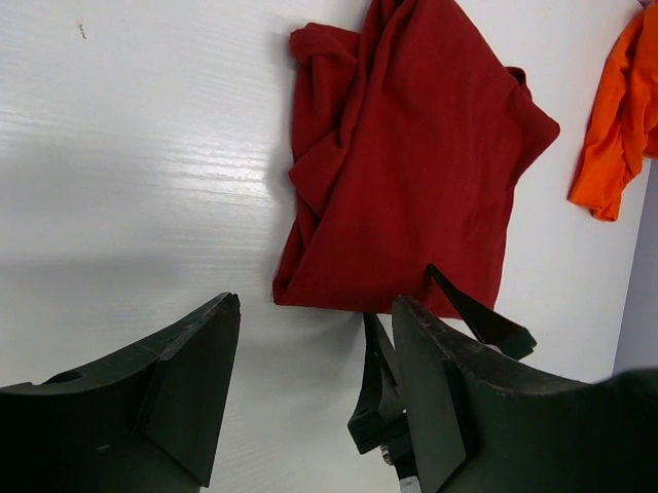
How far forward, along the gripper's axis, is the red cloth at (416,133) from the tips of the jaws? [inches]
Roughly 6.1 in.
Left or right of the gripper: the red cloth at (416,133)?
Pretty sure it's right.
